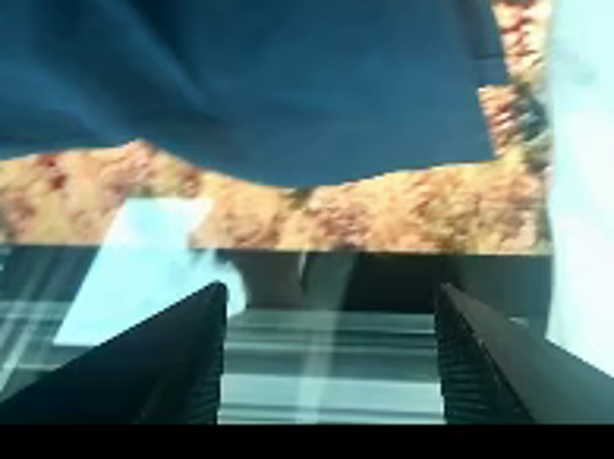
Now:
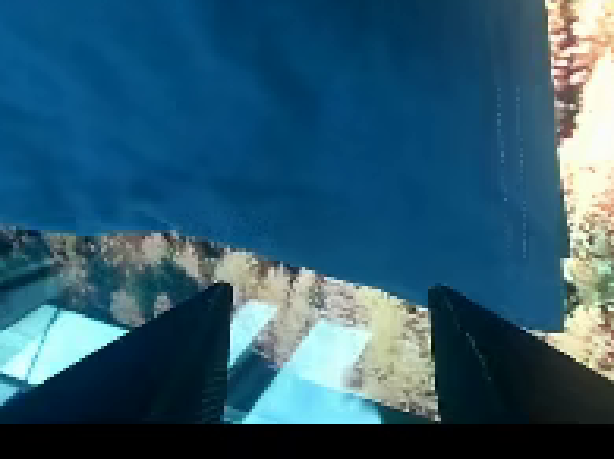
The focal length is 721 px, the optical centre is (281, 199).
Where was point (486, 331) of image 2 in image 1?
on the gripper
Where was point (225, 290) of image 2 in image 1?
on the gripper
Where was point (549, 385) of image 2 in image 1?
on the gripper
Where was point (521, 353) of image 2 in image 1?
on the gripper
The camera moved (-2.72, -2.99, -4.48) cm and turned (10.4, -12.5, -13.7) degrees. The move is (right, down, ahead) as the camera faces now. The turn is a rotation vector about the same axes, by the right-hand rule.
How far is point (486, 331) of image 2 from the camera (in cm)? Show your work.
Match in image 1: it moves with the camera, so can't triangulate
Estimated depth ~ 13.4 cm
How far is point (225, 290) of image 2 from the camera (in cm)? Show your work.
Match in image 1: it moves with the camera, so can't triangulate
Estimated depth ~ 16.1 cm
